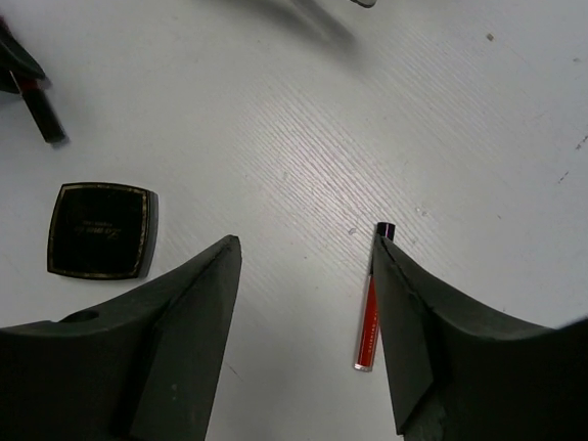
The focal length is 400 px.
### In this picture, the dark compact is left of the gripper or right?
Left

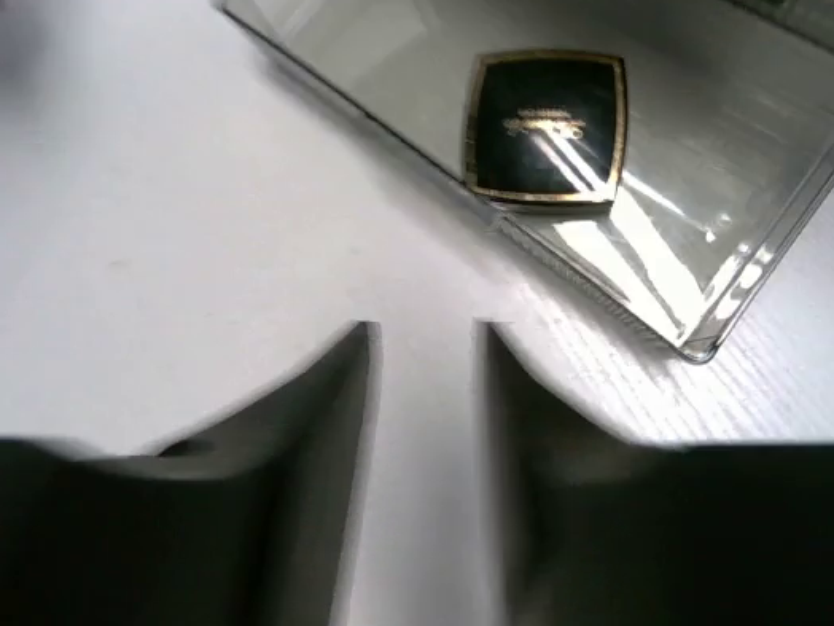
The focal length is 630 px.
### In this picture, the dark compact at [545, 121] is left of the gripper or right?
Right

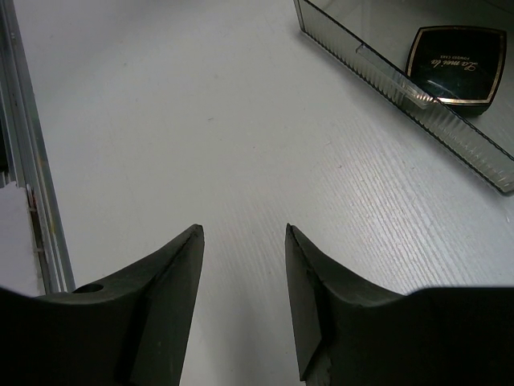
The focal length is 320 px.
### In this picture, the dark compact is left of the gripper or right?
Right

